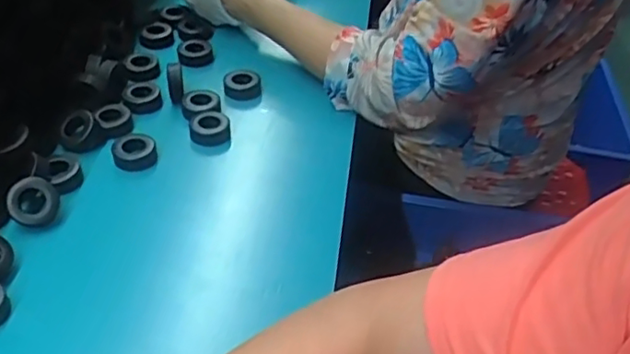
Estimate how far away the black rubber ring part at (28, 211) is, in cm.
48.9
